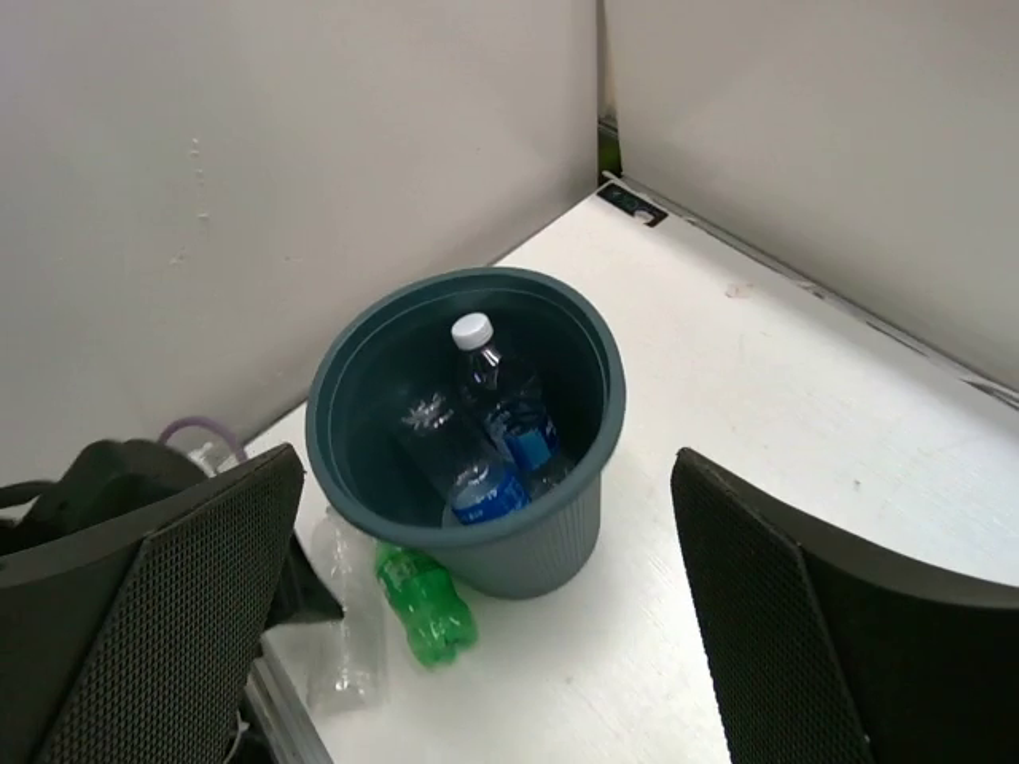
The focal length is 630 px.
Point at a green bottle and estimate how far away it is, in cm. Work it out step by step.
Pixel: (437, 619)
Endpoints: (395, 611), (453, 584)
Apparent size = √((453 - 395)² + (611 - 584)²) = 64 px
Physical size ≈ 5.7 cm
Distance from the camera = focal length × physical size / apparent size = 630 × 5.7 / 64 = 56.1 cm
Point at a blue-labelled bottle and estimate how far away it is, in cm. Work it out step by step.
Pixel: (500, 385)
Endpoints: (480, 421), (538, 380)
Apparent size = √((538 - 480)² + (421 - 380)²) = 71 px
Physical size ≈ 6.2 cm
Distance from the camera = focal length × physical size / apparent size = 630 × 6.2 / 71 = 55.0 cm
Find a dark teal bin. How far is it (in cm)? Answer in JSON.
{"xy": [398, 349], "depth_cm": 52.4}
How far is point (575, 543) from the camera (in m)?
0.52
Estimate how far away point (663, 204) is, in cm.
85.1
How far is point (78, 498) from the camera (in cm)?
35.2
